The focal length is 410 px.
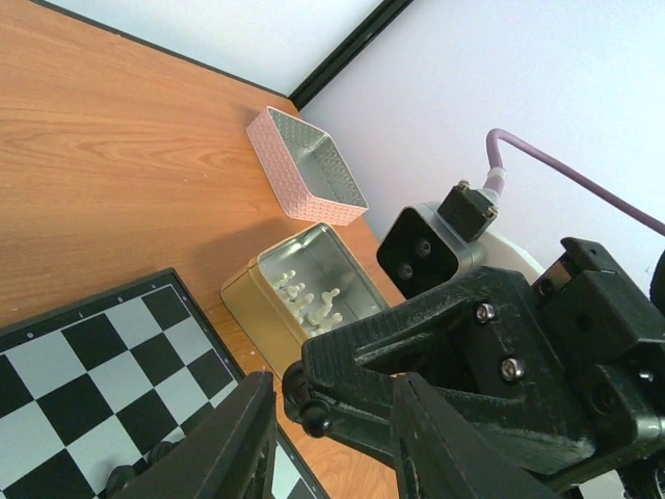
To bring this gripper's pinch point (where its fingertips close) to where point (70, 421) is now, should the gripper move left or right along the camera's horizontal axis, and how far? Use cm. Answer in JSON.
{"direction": "left", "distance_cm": 15.1}

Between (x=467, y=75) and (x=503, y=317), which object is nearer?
(x=503, y=317)

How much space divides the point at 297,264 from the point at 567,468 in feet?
1.372

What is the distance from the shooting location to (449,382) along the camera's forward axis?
0.484ft

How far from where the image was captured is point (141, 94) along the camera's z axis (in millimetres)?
478

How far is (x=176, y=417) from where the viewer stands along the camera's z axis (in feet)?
0.916

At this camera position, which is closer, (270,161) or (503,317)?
(503,317)

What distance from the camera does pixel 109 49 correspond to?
0.477 meters

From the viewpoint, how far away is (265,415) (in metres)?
0.086

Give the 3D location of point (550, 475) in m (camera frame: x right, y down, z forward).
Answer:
(0.064, 0.065, 0.117)

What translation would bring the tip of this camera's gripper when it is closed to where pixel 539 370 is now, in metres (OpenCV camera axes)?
(0.061, 0.001, 0.024)

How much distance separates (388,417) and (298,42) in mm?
776

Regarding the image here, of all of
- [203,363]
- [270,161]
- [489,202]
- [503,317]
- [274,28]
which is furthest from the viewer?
[274,28]

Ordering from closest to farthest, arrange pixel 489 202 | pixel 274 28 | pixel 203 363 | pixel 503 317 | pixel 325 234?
pixel 503 317, pixel 489 202, pixel 203 363, pixel 325 234, pixel 274 28

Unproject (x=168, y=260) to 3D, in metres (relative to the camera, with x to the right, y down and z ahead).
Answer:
(-0.147, 0.009, 0.372)

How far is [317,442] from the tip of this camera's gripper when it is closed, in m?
0.327

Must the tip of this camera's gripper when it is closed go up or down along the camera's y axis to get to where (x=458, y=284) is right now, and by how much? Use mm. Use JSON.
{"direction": "up", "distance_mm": 23}

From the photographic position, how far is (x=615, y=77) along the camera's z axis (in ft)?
2.035

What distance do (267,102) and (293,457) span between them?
0.605 m

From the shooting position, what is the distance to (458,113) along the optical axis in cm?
74.3

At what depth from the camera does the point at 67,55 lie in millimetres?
418

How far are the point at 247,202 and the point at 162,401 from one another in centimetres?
29.1

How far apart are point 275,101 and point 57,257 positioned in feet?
1.858

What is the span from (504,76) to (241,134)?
1.523 ft

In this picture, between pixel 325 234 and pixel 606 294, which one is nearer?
pixel 606 294

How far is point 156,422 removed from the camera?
26.8 cm

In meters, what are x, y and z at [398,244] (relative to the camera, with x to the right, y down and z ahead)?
(0.035, -0.003, 0.203)
